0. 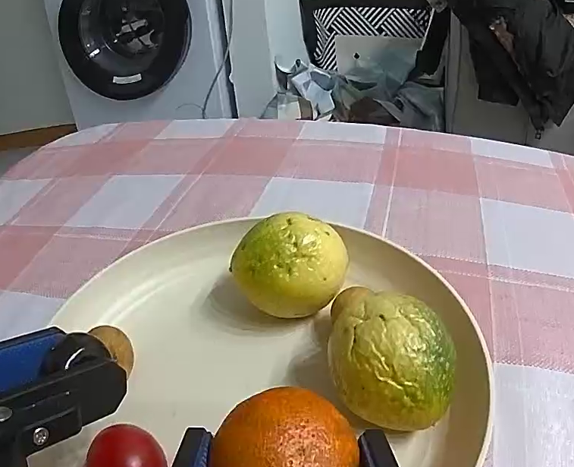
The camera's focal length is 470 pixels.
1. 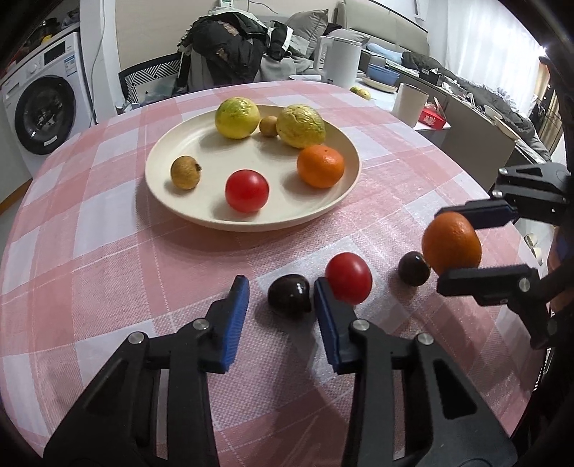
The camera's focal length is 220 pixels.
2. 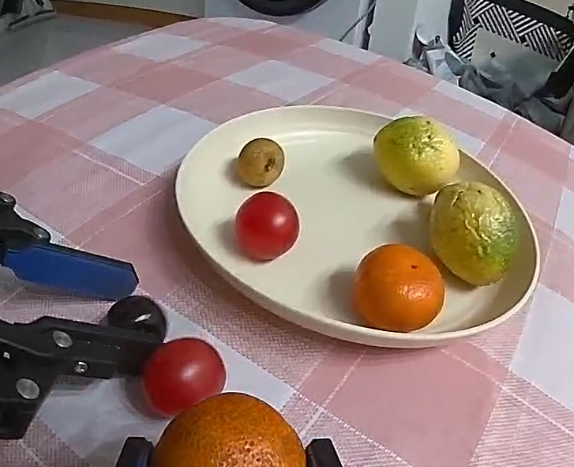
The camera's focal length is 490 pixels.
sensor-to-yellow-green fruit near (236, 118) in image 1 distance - 20.2 cm
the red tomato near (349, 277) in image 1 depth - 11.2 cm
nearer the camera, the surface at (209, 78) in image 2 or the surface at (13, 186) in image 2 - the surface at (13, 186) in image 2
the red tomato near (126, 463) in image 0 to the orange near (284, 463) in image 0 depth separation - 3.9 cm
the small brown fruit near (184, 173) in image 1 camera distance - 16.1 cm
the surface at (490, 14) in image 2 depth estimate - 158.3 cm
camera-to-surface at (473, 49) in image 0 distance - 89.9 cm
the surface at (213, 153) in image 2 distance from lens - 28.3 cm
